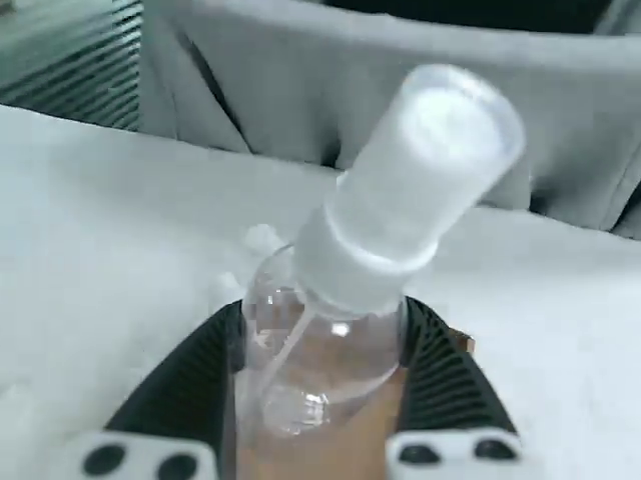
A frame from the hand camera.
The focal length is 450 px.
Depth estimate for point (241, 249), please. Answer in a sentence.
Relative to the camera, point (241, 249) sits at a depth of 42.8 centimetres.
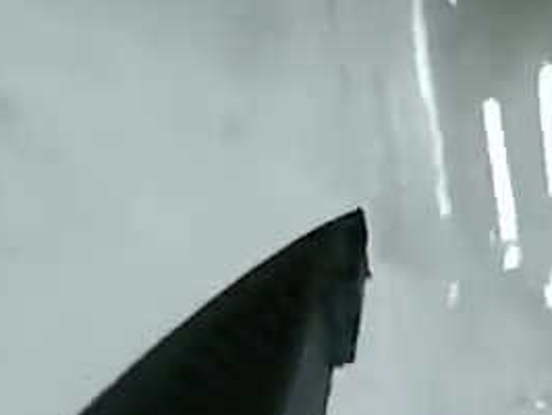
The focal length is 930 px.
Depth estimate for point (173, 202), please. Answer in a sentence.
Relative to the camera, point (173, 202) sits at a depth of 18.7 centimetres.
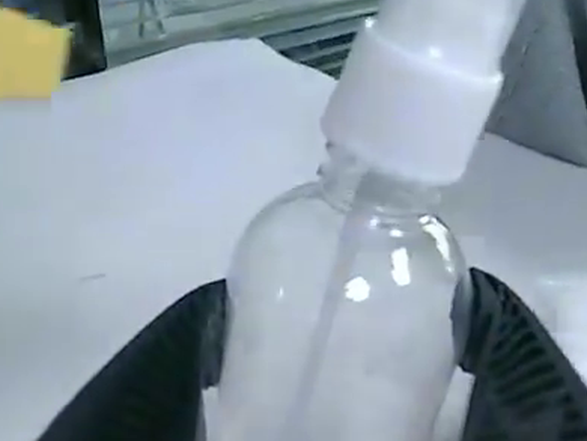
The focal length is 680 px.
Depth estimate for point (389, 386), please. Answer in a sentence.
Relative to the camera, point (389, 386) sits at a depth of 12.1 centimetres.
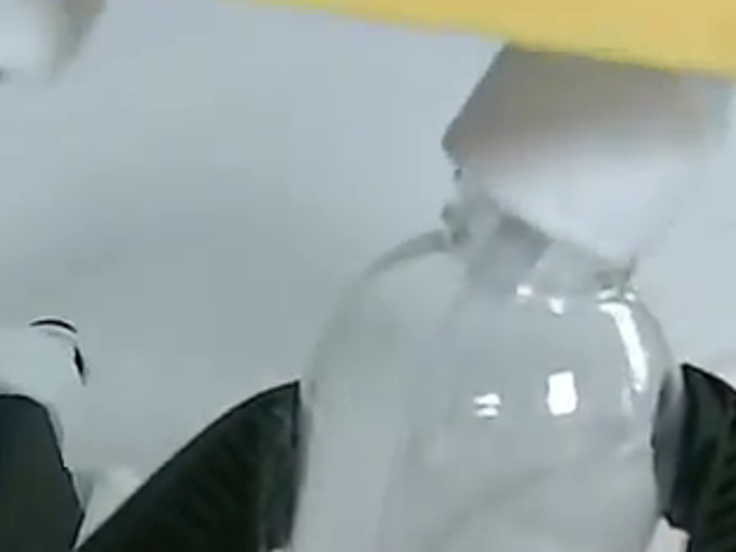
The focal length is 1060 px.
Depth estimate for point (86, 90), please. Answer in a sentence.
Relative to the camera, point (86, 90) sits at a depth of 49.1 centimetres.
